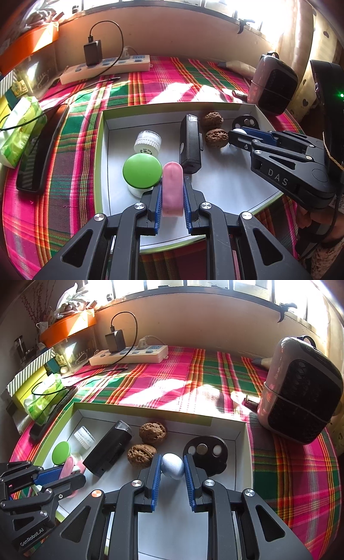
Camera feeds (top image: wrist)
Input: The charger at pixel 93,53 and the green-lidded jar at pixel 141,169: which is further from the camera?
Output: the charger
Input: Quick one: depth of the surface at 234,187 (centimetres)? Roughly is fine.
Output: 14 cm
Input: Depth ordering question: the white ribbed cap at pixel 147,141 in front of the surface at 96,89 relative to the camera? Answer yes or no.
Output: yes
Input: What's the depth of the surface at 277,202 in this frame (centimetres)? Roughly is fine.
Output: 13 cm
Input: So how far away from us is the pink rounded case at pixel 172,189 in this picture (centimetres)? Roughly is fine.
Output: 10 cm
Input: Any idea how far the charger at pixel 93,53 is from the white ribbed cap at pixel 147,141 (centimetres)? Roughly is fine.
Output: 30 cm
